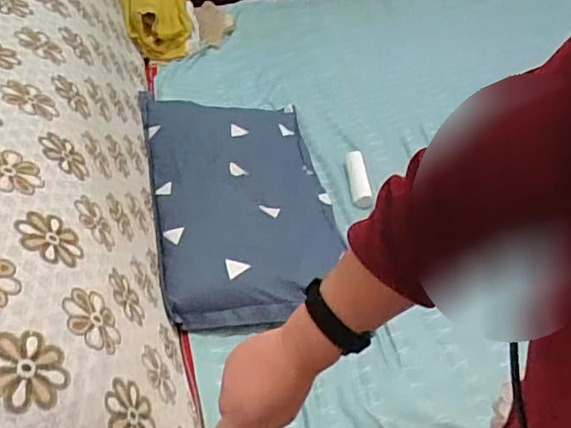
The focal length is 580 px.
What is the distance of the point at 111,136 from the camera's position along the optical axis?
3.800 ft

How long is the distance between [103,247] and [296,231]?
49.1 cm

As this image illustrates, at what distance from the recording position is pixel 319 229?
4.143 feet

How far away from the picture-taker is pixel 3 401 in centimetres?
54.2

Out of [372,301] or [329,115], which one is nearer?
[372,301]

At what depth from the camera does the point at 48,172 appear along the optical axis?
812mm

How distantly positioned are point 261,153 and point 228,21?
853 mm

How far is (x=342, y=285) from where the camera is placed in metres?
0.55

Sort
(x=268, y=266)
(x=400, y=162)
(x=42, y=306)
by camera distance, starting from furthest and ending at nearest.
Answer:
1. (x=400, y=162)
2. (x=268, y=266)
3. (x=42, y=306)

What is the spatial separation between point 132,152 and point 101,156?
0.22 metres

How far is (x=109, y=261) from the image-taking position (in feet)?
2.72

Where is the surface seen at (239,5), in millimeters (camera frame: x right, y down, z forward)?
(-173, -783, 2180)

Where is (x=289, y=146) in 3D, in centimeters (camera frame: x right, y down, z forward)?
(1.1, -17.9, 153.1)

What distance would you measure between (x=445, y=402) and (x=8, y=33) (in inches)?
40.11

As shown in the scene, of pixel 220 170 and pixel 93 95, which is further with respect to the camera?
pixel 220 170

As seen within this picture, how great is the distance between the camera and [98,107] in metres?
1.14

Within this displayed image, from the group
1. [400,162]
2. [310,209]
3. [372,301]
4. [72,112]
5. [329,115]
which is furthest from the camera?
[329,115]

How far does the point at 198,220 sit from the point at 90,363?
1.933 ft

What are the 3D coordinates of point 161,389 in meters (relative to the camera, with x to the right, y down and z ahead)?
(-0.163, 0.231, 0.765)

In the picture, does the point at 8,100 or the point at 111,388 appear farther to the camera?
the point at 8,100

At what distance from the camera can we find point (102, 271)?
789 mm

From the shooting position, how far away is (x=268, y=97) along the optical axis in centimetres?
169.9

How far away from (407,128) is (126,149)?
0.79 m
